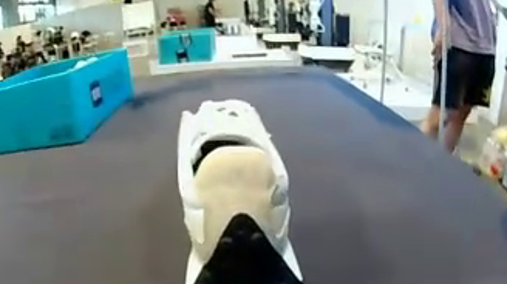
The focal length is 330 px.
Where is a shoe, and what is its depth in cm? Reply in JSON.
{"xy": [235, 198], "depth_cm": 20.5}
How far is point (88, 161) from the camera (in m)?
0.489
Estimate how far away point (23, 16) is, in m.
4.921
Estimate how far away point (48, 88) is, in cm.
50.3
